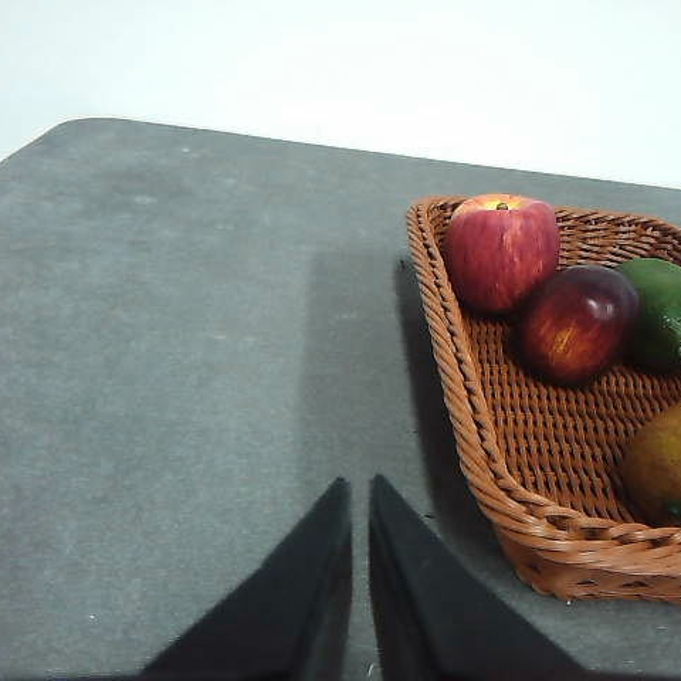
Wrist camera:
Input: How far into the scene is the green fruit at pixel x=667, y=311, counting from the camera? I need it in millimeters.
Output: 351 millimeters
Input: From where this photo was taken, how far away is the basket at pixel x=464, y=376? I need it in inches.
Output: 10.3 inches
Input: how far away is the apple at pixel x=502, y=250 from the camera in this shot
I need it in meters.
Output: 0.370 meters
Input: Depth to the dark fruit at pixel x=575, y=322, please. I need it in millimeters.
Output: 328 millimeters
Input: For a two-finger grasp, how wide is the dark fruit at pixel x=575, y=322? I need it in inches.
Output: 2.7 inches
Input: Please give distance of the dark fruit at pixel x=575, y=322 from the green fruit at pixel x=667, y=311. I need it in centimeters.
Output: 6.2 centimeters
